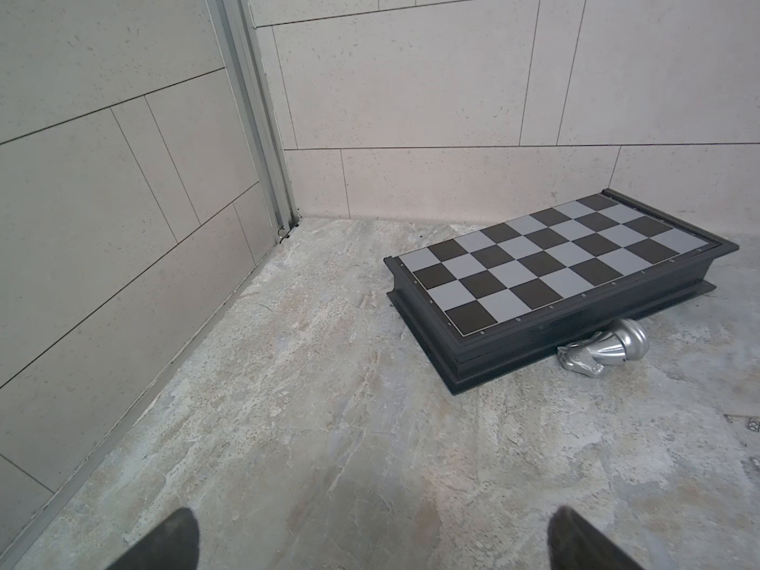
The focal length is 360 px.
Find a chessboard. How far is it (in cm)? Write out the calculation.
Location: (510, 278)
Opposite edges: (412, 328), (680, 221)
Span in the image = sqrt((680 - 412)**2 + (328 - 221)**2) = 289 px
Physical span ~ 25.0 cm
Depth = focal length * physical span / span in the image = 360 * 25.0 / 289 = 31.1 cm
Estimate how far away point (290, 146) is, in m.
0.475
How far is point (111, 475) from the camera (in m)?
0.243
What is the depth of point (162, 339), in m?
0.374
